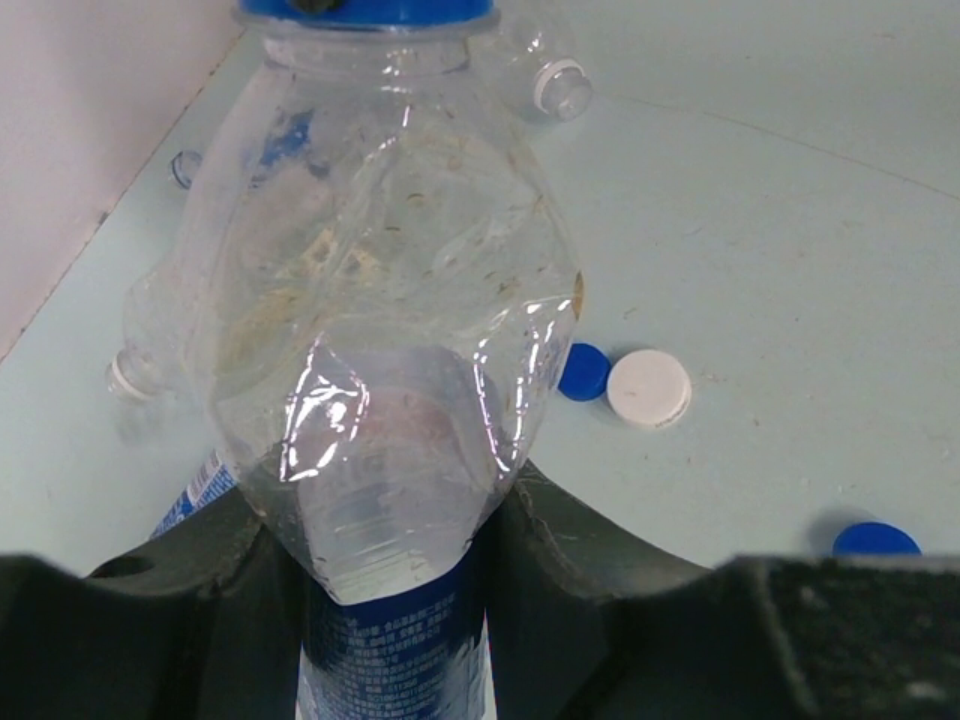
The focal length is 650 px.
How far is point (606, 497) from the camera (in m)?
0.327
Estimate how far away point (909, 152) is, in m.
0.306
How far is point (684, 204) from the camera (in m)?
0.351
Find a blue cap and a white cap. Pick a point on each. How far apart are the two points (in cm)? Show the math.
Blue cap: at (587, 371), depth ≈ 34.2 cm
White cap: at (648, 383), depth ≈ 32.2 cm
Difference in the image plane ≈ 2.6 cm
Depth difference = 34.2 - 32.2 = 2.0 cm
Total distance = sqrt(difference in the image plane^2 + depth difference^2) = sqrt(2.6^2 + 2.0^2) = 3.3 cm
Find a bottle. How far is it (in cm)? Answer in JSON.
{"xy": [525, 53], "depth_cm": 37.7}
